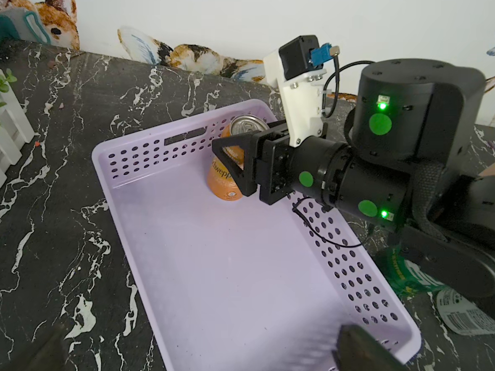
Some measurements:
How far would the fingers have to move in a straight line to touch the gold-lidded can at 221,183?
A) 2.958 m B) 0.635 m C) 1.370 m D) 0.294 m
D) 0.294 m
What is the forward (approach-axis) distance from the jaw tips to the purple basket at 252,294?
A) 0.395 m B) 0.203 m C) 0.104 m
B) 0.203 m
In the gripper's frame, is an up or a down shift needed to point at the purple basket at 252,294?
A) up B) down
B) down
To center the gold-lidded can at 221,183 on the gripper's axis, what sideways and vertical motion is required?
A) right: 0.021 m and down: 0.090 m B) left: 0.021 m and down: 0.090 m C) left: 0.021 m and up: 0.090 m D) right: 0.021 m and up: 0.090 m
A) right: 0.021 m and down: 0.090 m
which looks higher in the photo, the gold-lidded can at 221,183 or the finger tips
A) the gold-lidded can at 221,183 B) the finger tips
A) the gold-lidded can at 221,183
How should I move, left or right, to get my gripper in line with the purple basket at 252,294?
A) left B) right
B) right
